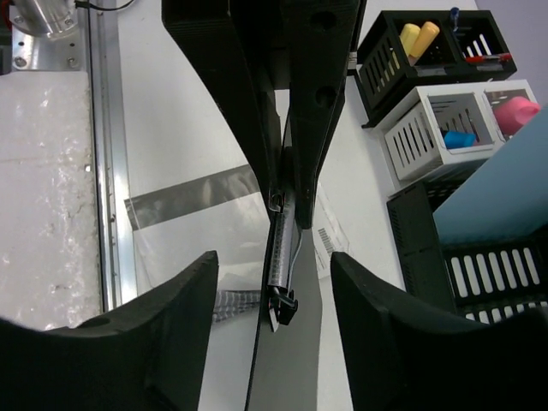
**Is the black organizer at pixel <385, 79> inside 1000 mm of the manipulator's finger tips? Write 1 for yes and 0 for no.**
1

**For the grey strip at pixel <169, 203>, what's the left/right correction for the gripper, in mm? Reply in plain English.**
Seen from the wrist camera, the grey strip at pixel <169, 203> is offset from the fingertips by 135 mm left.

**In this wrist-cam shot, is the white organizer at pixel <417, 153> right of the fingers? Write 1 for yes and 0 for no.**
1

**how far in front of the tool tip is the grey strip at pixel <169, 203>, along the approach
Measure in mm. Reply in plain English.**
Projected onto the approach axis, the distance from the fingertips to the grey strip at pixel <169, 203> comes to 211 mm.

